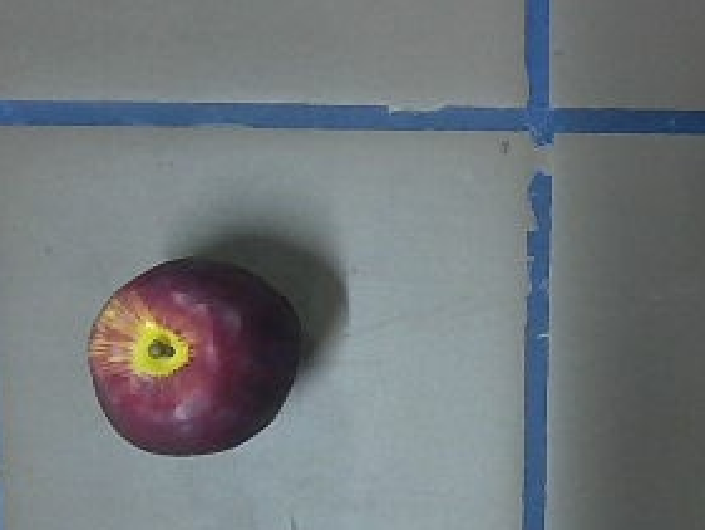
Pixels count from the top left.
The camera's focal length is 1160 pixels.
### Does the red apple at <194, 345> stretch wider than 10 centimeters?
no

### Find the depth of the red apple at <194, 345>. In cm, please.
Its depth is about 42.5 centimeters.

